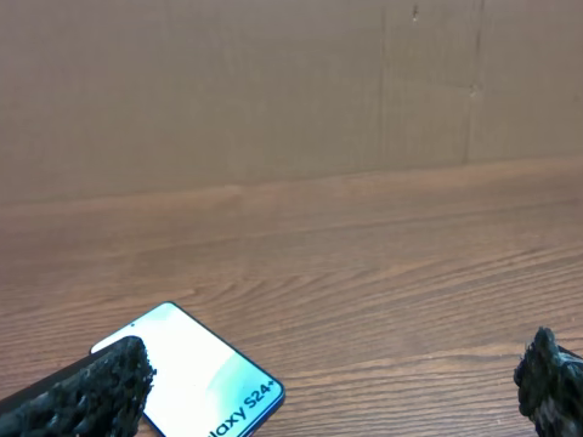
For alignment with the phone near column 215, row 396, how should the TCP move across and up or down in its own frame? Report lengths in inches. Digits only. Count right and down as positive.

(-3.4, 6.2)

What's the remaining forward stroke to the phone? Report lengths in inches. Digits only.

4.7

